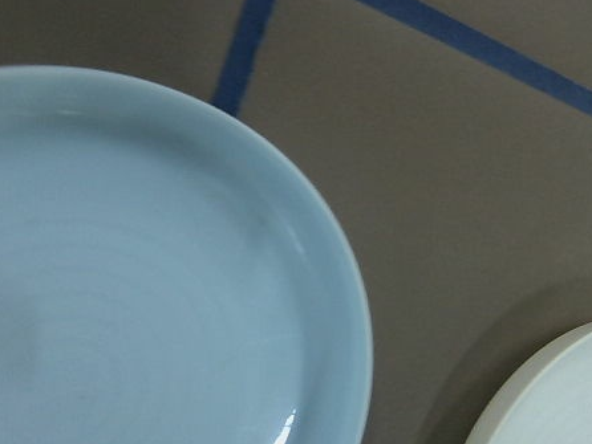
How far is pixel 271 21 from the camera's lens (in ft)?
0.669

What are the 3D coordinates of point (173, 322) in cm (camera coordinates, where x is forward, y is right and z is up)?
(19.8, -3.8, -3.2)

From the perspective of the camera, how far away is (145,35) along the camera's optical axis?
0.190 m

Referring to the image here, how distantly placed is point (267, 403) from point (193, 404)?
0.99 inches

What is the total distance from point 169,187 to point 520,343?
0.163m

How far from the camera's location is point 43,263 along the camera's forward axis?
0.182 metres

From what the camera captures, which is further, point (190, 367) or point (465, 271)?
point (465, 271)

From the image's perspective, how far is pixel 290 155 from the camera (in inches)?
8.32

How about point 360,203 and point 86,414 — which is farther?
point 360,203

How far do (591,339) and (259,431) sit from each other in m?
0.154

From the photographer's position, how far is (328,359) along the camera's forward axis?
21.2cm

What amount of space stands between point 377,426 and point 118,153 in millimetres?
138

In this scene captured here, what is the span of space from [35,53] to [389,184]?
0.401 feet

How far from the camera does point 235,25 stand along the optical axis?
20.0cm

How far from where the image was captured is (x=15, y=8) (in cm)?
17.7

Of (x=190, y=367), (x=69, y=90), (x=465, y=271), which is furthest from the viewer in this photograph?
(x=465, y=271)

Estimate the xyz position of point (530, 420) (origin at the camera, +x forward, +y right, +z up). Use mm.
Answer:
(263, 101, -86)

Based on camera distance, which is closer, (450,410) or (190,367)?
(190,367)

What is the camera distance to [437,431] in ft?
0.816

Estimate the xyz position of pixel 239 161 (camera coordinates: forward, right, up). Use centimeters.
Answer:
(19.3, -1.7, 1.9)

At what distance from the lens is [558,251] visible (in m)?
0.262

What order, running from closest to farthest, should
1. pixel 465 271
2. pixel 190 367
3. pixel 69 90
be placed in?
pixel 69 90, pixel 190 367, pixel 465 271

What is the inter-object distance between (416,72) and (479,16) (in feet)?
0.118
